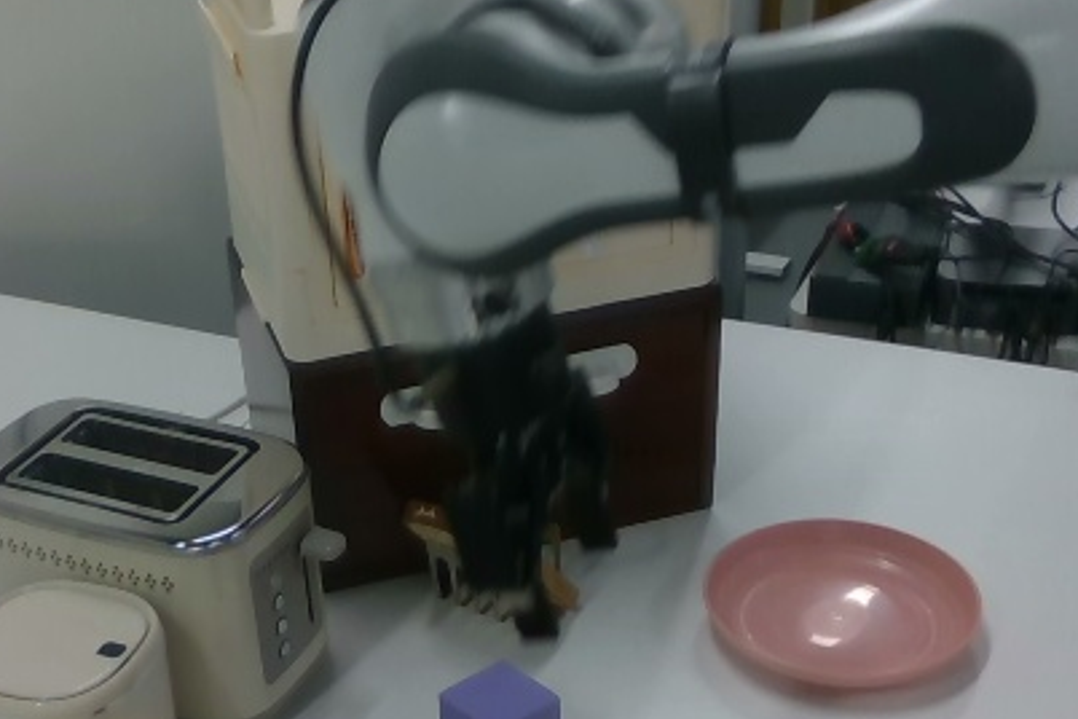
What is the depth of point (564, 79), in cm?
63.2
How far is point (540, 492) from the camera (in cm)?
84.1
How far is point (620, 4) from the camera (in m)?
0.716
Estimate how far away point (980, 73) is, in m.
0.572
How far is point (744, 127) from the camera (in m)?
0.605
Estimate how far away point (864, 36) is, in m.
0.588
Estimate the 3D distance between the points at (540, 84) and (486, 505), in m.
0.241
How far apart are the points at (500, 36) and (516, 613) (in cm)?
31.2
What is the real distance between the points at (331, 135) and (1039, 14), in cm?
32.2
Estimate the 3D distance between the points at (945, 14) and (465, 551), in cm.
35.2
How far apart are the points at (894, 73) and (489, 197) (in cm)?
15.7
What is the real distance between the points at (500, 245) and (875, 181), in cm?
14.7
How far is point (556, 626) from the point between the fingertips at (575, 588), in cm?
4.9
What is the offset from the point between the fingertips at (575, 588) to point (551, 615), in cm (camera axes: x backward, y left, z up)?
4.7, 1.9, -1.1
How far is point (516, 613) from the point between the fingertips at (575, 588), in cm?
6.1
